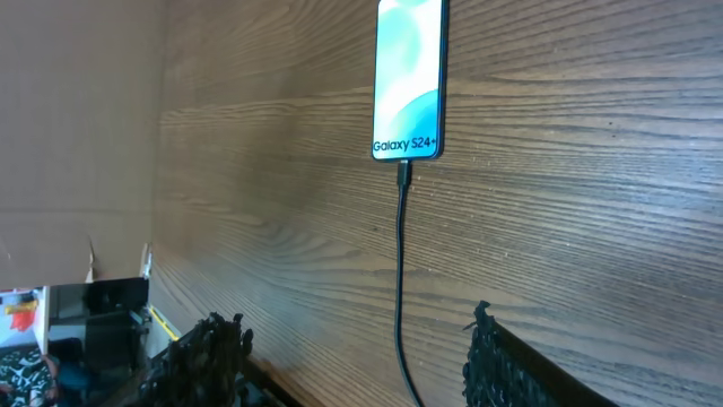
- Roughly how far is the spot at pixel x=92, y=55 from the spot at pixel x=348, y=19 in the actual scene?
- Best guess: 606 mm.
- 600 mm — is the spot at pixel x=565, y=304 closer than that to the camera?
- Yes
- How far away does the spot at pixel x=348, y=19 sit from the point where this was shot?
- Somewhere near 394 mm.
- Depth of the spot at pixel x=304, y=181 from the viewer?
- It's roughly 440 mm from the lens.
